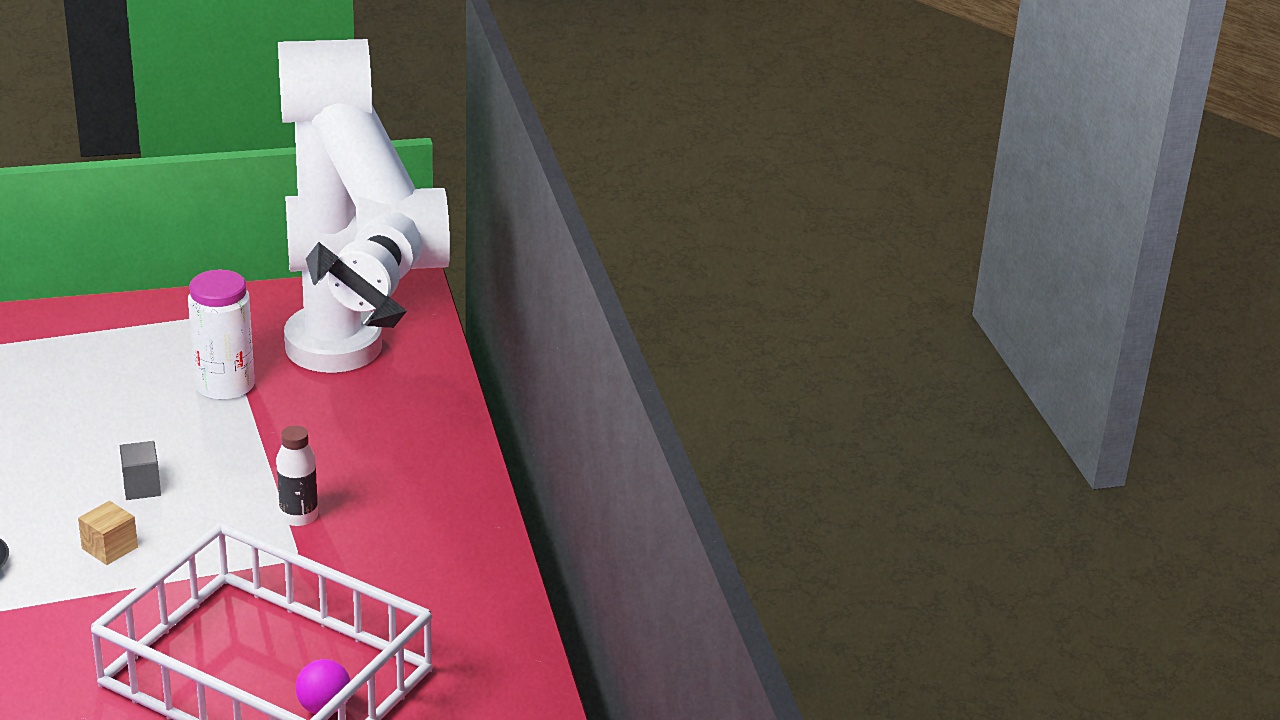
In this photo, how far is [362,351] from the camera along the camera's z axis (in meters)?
2.72

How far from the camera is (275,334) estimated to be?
2.79m

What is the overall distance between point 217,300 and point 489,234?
1.224 ft

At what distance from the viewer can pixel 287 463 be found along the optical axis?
2411mm

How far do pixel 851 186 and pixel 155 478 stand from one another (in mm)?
2748

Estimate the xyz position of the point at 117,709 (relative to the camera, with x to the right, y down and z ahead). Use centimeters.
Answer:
(-53.5, 35.8, 218.8)

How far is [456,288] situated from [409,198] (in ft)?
6.61

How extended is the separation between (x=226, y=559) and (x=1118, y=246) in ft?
6.53

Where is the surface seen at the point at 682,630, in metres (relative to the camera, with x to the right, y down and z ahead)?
(0.038, 0.241, 1.905)

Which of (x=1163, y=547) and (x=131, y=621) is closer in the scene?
(x=131, y=621)

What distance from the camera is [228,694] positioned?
2.10 meters

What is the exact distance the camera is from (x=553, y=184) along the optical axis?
7.623 feet

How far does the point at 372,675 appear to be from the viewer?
2.14 metres

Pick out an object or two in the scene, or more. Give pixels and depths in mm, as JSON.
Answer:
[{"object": "ball", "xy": [320, 684], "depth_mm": 2160}, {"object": "jar", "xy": [221, 335], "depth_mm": 2600}]

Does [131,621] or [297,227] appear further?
[297,227]

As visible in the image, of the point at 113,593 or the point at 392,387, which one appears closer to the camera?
the point at 113,593

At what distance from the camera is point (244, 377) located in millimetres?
2650

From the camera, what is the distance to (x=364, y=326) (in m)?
2.75
